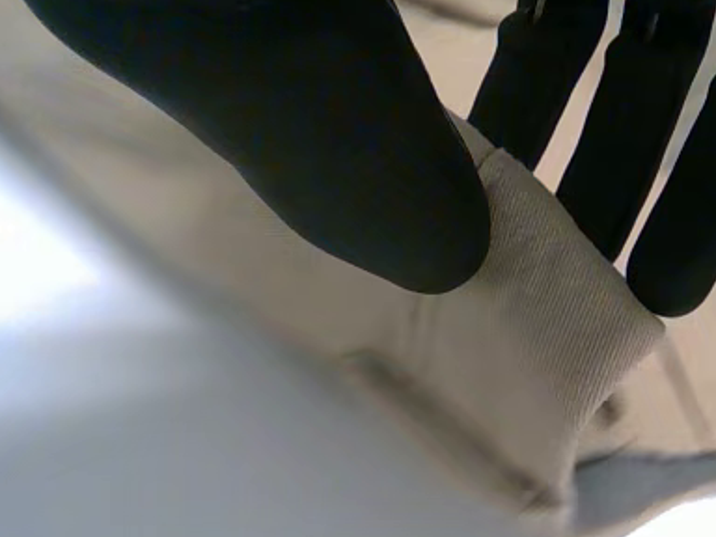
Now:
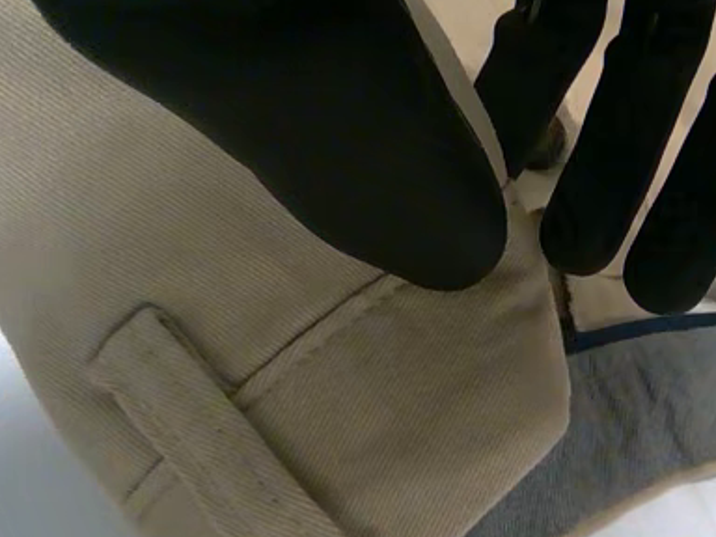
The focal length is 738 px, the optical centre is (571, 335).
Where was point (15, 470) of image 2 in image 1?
out of view
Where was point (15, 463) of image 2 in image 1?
out of view
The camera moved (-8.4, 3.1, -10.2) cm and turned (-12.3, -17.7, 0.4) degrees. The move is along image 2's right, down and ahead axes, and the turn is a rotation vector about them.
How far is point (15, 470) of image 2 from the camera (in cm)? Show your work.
In image 1: out of view, so can't triangulate
Depth by eye ≈ 12.8 cm
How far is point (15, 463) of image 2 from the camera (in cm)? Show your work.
In image 1: out of view, so can't triangulate
Depth by eye ≈ 12.8 cm
